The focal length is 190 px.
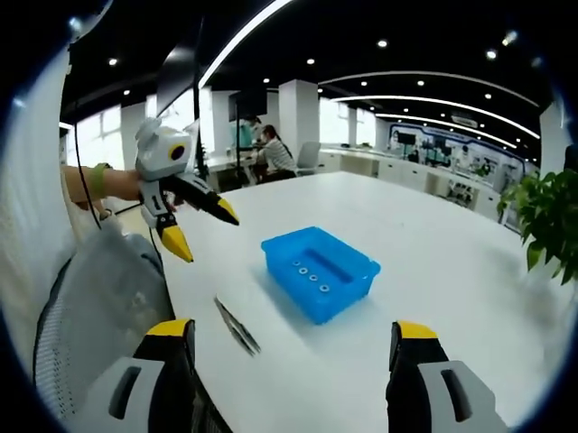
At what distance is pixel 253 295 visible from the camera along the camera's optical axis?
0.285 meters

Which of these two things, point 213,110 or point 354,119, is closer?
point 213,110

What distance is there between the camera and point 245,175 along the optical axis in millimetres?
2466

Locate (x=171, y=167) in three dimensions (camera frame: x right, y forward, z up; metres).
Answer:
(-0.163, 0.210, 0.085)

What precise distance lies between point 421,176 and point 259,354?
2.759m

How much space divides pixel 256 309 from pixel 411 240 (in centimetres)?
40.7

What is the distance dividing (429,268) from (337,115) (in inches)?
245.67

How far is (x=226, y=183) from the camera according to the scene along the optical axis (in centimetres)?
274.9

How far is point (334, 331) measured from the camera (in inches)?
8.77

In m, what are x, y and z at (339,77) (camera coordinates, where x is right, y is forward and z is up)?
(1.074, 3.180, 3.477)

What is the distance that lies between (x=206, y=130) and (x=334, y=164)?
2991 millimetres

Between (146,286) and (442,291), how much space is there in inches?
20.84

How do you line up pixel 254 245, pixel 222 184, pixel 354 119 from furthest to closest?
pixel 354 119 → pixel 222 184 → pixel 254 245

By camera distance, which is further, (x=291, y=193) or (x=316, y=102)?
(x=316, y=102)

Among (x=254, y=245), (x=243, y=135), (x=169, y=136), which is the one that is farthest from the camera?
(x=243, y=135)

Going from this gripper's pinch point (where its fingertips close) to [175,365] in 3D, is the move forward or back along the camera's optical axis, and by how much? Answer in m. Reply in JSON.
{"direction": "back", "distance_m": 0.052}

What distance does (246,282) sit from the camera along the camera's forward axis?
31.1cm

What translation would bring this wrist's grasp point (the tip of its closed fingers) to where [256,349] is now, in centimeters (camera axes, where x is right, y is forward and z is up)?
(-4.8, 7.4, -8.6)

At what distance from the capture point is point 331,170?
331.9 cm

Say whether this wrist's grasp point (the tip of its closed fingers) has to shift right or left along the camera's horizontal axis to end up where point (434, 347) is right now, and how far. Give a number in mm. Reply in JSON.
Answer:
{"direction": "right", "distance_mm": 91}

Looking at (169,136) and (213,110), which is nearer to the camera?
(169,136)

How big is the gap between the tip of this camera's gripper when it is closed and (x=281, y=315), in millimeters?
139

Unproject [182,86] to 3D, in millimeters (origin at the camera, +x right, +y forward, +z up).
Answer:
(-449, 517, 595)

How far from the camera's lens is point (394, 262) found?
34.8 centimetres

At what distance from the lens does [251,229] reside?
0.489 metres

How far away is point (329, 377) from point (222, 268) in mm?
268

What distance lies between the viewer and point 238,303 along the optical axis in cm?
26.8
